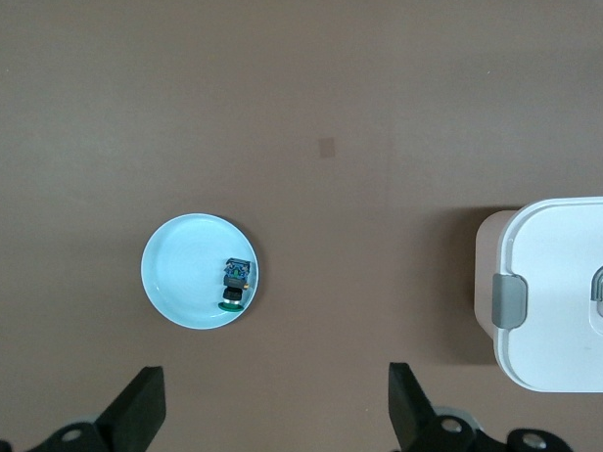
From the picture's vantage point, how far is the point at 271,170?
1.929 ft

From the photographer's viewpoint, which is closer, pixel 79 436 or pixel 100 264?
pixel 79 436

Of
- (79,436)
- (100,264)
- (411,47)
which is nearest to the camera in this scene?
(79,436)

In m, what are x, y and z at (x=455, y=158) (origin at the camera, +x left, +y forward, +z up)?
(-0.235, 0.576, 0.102)

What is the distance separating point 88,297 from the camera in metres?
0.62

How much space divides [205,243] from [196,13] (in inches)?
13.73

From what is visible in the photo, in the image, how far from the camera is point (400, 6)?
0.56 m

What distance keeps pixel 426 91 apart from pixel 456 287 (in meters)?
0.31

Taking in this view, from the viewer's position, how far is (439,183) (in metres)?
0.58

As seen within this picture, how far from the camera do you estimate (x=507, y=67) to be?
0.56 meters

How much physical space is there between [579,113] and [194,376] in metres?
0.73

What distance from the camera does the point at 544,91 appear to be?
0.56 m

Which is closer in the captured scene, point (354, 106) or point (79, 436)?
point (79, 436)

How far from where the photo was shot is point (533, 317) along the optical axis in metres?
0.44

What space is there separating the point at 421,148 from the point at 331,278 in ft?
0.80

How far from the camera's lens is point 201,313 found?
2.008ft

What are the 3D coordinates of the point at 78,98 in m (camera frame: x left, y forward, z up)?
(0.346, 0.587, 0.199)

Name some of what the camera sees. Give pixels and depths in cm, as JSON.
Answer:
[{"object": "light blue plate", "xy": [183, 271], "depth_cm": 60.7}]
